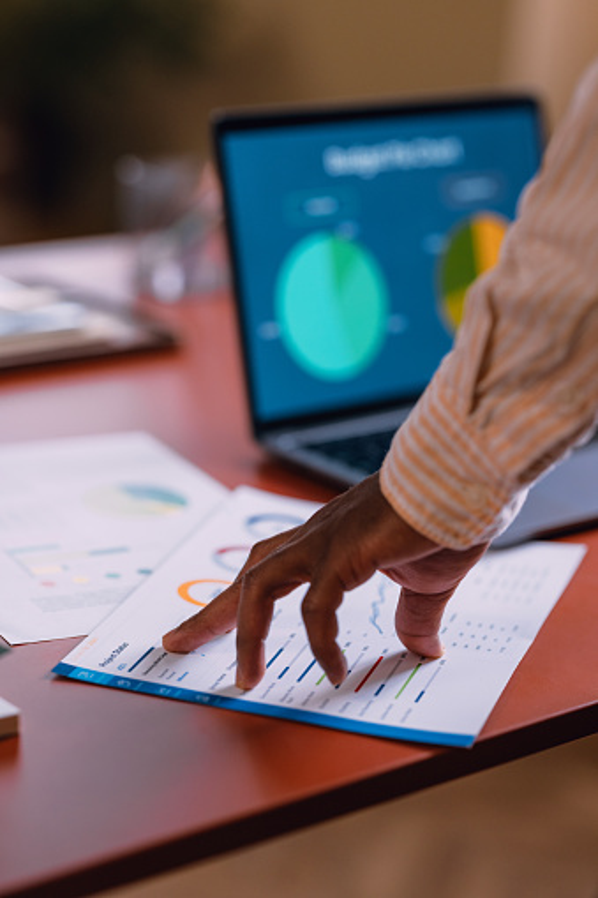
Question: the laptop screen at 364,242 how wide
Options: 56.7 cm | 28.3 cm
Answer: 28.3 cm

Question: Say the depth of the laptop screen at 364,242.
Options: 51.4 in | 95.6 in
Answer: 51.4 in

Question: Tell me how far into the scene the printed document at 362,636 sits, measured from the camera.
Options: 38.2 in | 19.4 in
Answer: 38.2 in

